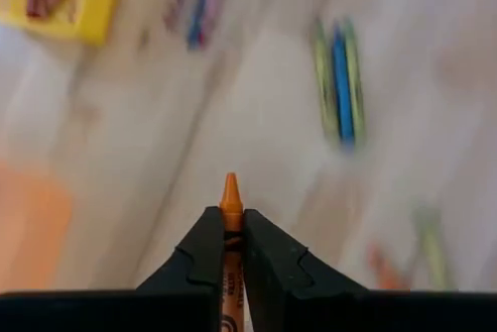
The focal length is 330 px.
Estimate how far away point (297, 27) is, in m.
0.253
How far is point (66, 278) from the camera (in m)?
0.281
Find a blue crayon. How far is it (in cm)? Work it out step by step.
Location: (340, 69)
Edge pixels: (336, 25), (348, 146)
Size in the image = sqrt((348 - 336)^2 + (146 - 25)^2) = 122 px
Real size: about 9.3 cm
Distance from the camera = focal length * real size / size in the image = 330 * 9.3 / 122 = 25.2 cm
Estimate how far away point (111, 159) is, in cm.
27.5
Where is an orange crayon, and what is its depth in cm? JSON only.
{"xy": [231, 205], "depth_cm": 10.1}
